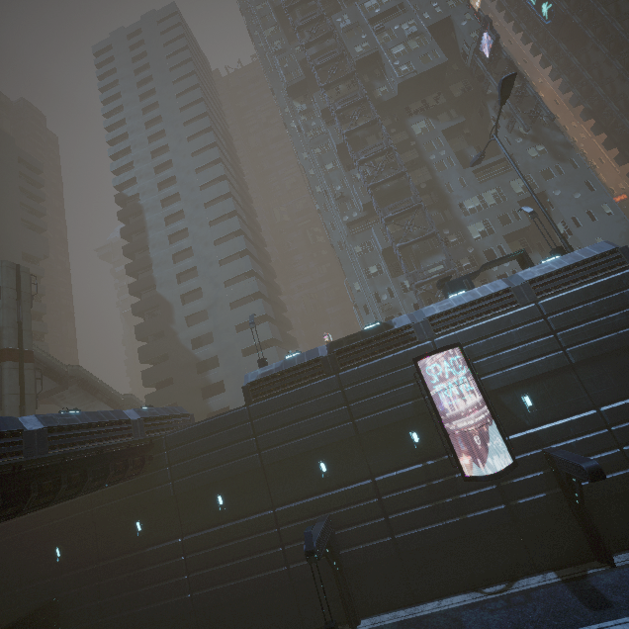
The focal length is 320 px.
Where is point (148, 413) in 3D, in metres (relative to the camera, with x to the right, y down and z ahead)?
(-10.99, 6.60, 21.02)

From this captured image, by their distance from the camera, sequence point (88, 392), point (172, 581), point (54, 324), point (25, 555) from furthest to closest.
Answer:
point (54, 324), point (88, 392), point (25, 555), point (172, 581)

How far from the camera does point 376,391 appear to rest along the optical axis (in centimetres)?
1842

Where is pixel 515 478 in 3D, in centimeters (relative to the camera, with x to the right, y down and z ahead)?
(1022, 831, 1609)

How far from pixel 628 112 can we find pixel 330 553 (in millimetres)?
60188

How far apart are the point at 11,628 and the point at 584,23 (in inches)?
3104

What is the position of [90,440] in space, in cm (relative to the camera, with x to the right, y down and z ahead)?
(-1162, 654, 1645)

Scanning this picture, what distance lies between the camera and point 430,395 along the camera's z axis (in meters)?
17.3

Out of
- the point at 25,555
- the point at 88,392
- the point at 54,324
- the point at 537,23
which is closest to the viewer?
the point at 25,555

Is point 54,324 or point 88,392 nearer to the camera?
point 88,392

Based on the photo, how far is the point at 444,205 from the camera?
35.1 metres

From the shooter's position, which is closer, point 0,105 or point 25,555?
point 25,555

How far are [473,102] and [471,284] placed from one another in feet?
102

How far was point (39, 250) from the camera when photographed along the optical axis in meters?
47.6

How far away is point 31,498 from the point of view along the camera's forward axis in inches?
524

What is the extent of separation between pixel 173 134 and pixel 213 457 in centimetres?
4689

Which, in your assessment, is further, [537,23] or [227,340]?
[537,23]

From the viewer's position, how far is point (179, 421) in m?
23.7

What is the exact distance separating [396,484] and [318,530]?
4.70 metres

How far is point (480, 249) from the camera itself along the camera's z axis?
3313 centimetres

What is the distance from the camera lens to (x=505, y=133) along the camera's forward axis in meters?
35.8

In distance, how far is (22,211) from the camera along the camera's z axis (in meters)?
47.3

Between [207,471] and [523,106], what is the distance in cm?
4796
